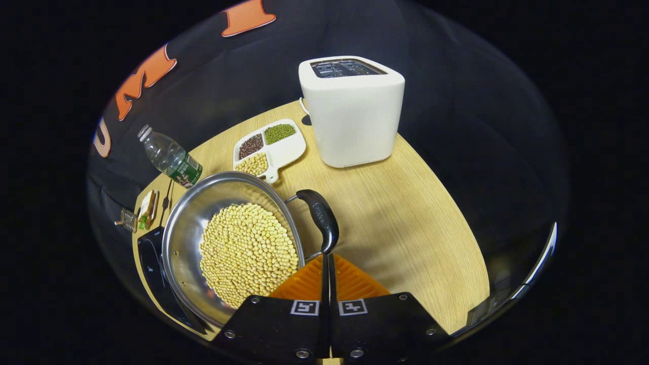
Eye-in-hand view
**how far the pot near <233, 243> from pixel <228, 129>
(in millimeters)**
Close to 431 mm.

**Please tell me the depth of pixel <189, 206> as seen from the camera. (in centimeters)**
Pixel <189, 206> sits about 21.8 cm away.

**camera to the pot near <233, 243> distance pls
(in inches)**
Roughly 8.5 in.

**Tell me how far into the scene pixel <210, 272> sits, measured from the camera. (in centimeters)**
Looks like 18.9 cm.

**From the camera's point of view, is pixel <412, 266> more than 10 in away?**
No

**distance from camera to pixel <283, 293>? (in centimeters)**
It's 7.7 cm away.

